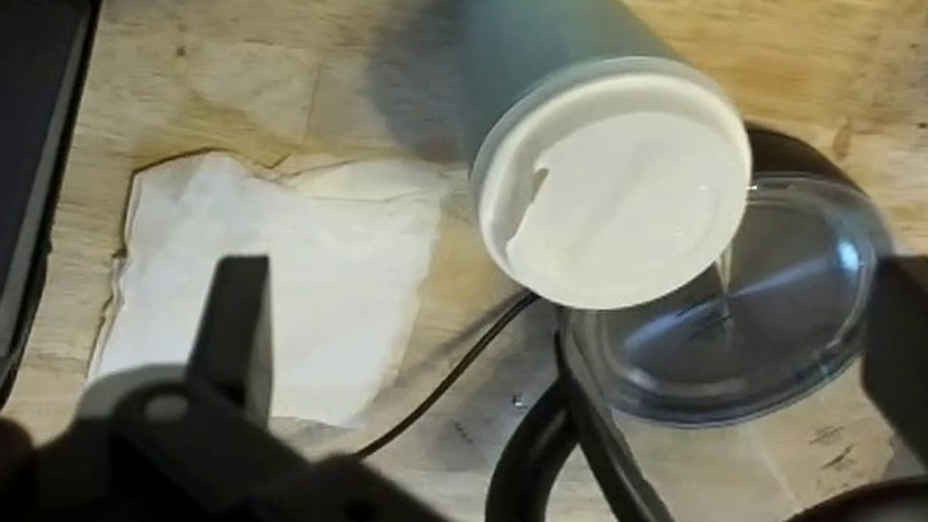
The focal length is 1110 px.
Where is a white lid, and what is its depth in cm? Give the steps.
Pixel: (616, 158)
Edges: (484, 242), (746, 133)
Span in pixels = √((746 − 484)² + (242 − 133)²) = 284 px
Physical span ≈ 8.7 cm
Distance = focal length × physical span / span in pixels = 1110 × 8.7 / 284 = 34.0 cm
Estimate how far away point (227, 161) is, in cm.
48.9
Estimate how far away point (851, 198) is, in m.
0.472
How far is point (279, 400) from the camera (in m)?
0.580
